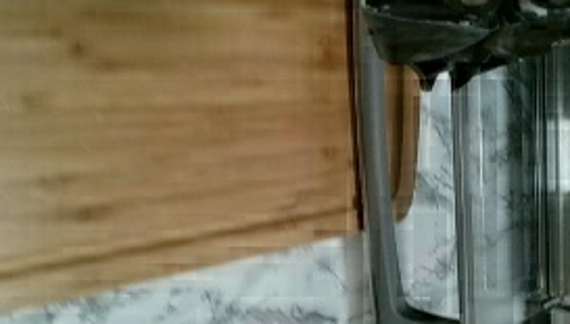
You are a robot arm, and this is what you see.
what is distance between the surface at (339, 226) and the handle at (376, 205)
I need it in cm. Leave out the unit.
2.5
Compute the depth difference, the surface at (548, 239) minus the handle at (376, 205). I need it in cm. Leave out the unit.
11.3
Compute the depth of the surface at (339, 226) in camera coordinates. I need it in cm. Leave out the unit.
37.5
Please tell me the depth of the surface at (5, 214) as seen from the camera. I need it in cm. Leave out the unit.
27.2
